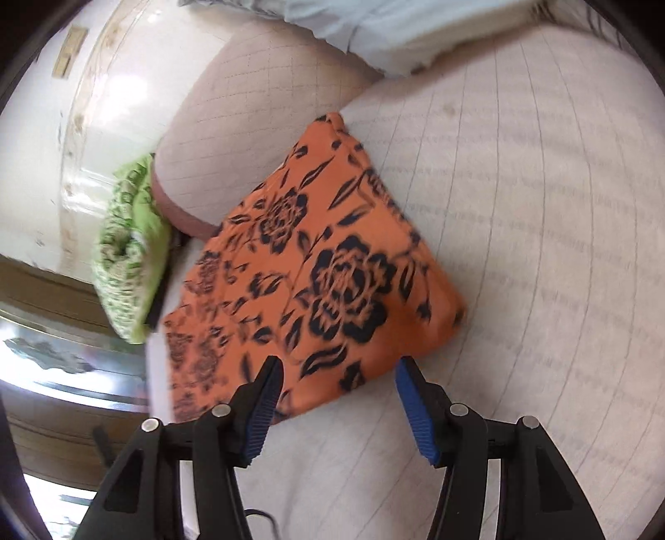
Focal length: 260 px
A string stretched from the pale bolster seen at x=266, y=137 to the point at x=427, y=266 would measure 33.9 cm.
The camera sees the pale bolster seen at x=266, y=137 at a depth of 33.7 cm.
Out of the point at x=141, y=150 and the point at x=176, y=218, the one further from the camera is the point at x=141, y=150.
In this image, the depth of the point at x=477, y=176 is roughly 14.8 cm.
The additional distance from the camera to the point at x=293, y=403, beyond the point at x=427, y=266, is 4.9 cm.
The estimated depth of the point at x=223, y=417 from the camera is 7.2 cm.
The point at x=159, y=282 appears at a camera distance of 55.1 cm.
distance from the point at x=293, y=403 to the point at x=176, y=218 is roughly 47.2 cm
